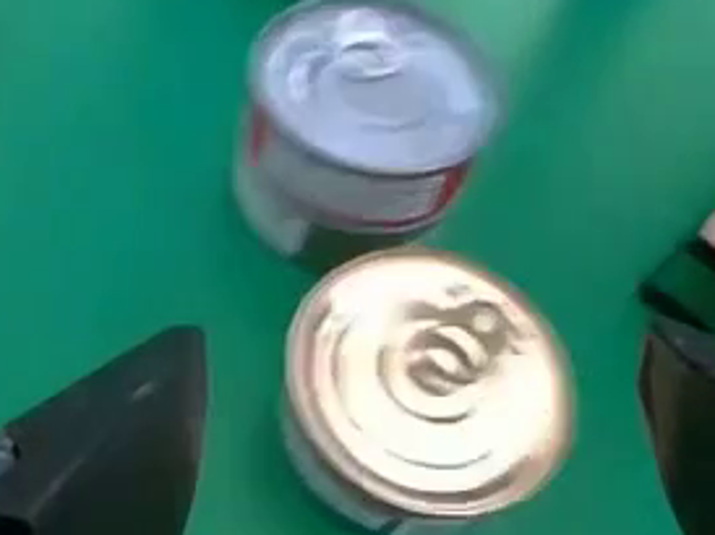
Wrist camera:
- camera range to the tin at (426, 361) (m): 0.24
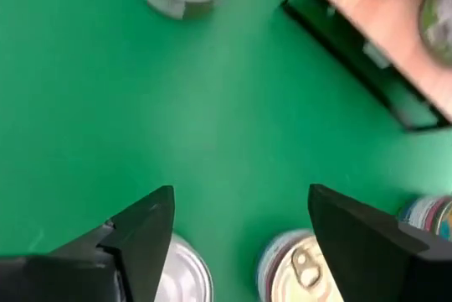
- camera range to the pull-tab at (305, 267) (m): 0.20
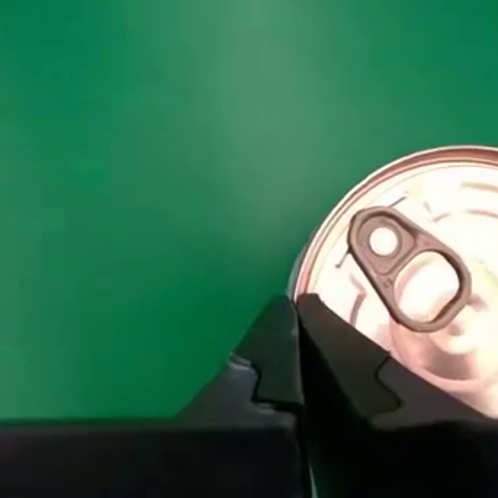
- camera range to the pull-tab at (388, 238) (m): 0.13
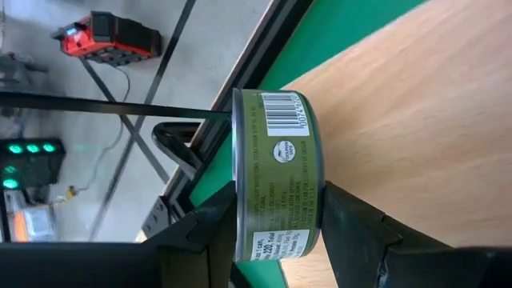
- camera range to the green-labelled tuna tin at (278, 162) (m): 0.09
